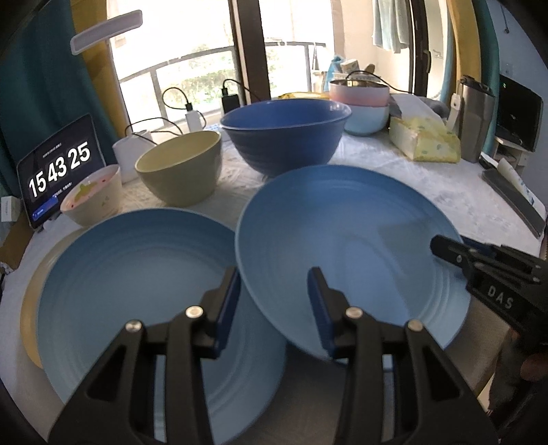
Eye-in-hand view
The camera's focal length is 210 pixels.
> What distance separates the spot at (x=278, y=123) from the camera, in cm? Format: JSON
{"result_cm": 29}
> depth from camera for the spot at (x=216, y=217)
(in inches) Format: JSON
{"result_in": 9}
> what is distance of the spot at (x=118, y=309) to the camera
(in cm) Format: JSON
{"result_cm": 13}
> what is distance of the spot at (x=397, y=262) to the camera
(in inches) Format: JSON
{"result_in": 6}
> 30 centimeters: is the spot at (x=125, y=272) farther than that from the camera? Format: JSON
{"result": false}
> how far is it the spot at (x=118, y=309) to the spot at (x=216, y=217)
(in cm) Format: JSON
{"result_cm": 14}
